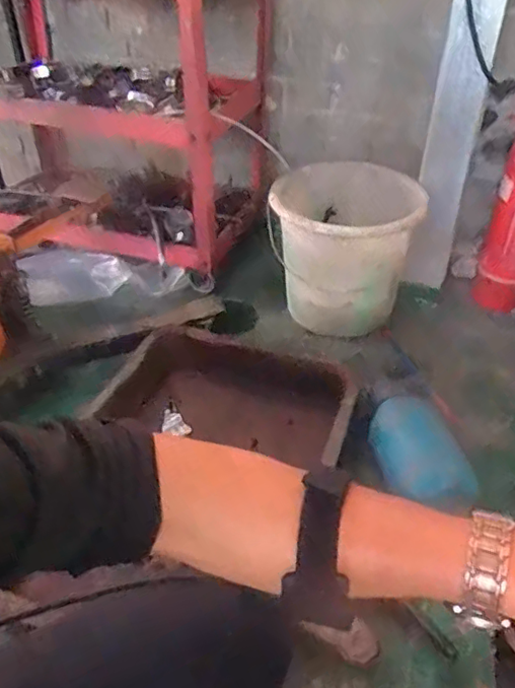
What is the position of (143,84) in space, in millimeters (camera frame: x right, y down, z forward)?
(-278, -631, 1435)

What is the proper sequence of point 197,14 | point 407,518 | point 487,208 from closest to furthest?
1. point 407,518
2. point 197,14
3. point 487,208

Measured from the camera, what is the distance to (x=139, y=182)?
1576 mm

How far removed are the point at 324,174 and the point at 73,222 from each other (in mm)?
580

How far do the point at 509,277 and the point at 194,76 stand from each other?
81.7 cm

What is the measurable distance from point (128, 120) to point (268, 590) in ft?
3.98

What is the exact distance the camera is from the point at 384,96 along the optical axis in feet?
4.74

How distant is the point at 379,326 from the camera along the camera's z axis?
1.34 metres

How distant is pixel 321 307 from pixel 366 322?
4.61 inches

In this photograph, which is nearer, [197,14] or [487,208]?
[197,14]

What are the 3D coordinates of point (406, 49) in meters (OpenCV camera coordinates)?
(0.342, -0.678, 1.345)

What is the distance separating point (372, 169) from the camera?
1.34m

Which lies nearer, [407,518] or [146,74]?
[407,518]

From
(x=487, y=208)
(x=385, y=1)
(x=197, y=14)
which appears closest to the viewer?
(x=197, y=14)

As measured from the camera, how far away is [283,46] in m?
1.43

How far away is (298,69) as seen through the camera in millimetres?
1513

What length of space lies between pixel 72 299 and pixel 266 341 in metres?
0.50

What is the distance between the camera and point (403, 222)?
3.769ft

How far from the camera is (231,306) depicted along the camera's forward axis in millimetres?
1408

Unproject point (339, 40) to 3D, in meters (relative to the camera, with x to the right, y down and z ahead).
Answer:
(0.191, -0.708, 1.366)

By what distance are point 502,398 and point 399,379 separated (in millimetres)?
208

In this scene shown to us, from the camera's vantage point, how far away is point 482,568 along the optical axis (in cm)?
27.1
